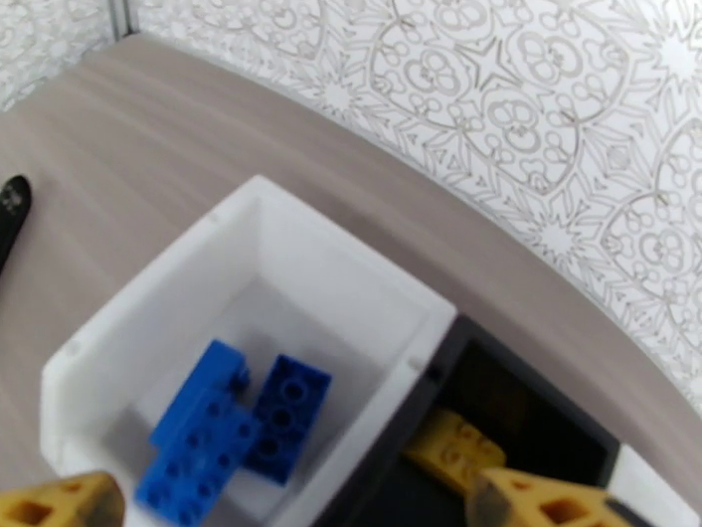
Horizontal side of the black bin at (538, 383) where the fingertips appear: left
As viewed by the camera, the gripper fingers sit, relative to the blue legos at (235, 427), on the right.
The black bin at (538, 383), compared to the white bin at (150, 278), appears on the right side in the image.
